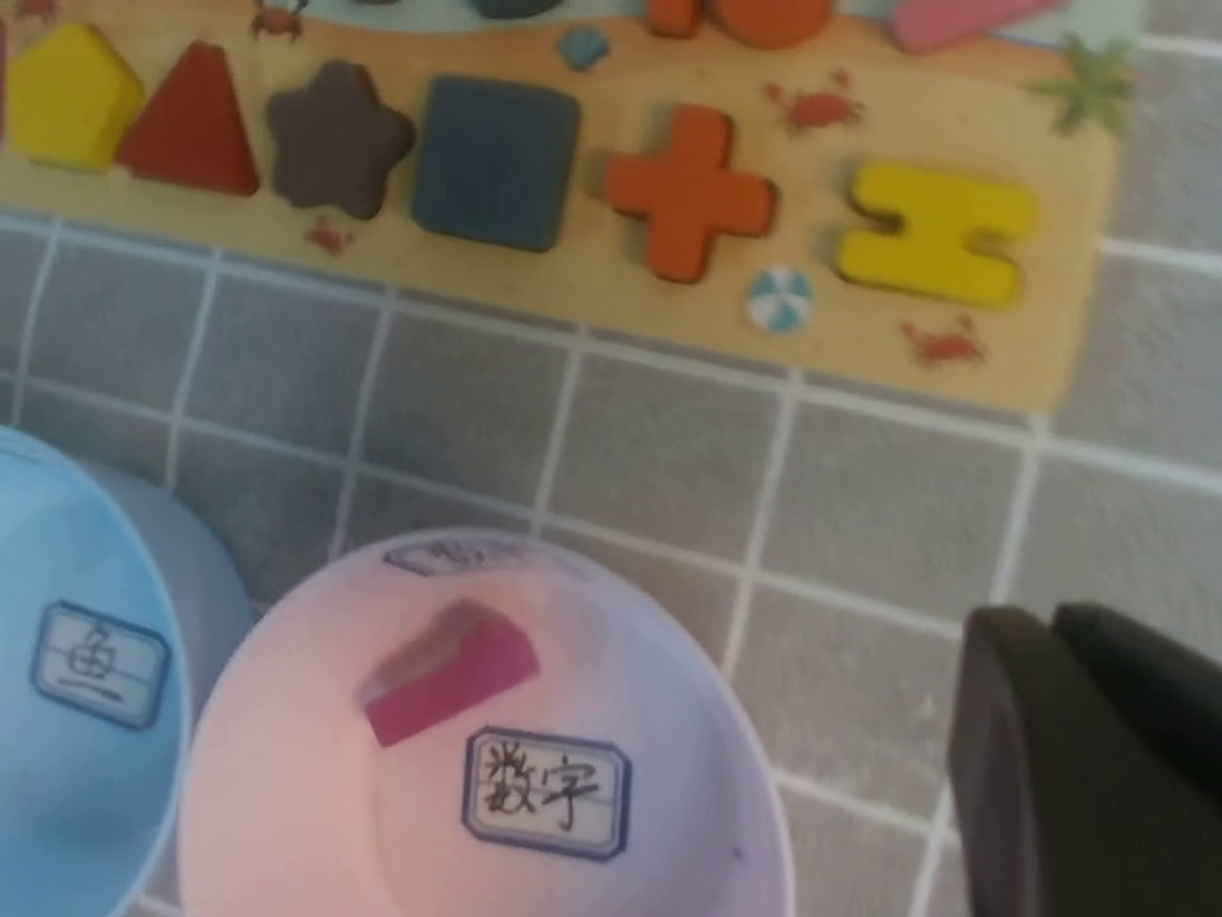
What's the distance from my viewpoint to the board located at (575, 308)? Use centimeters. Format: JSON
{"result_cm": 25.5}
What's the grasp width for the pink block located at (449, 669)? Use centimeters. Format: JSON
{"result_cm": 2.0}
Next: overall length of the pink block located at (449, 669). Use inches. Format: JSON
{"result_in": 1.6}
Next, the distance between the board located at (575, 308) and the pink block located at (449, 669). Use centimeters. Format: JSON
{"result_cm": 8.6}
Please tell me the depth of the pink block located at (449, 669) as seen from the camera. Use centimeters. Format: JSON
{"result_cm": 25.9}
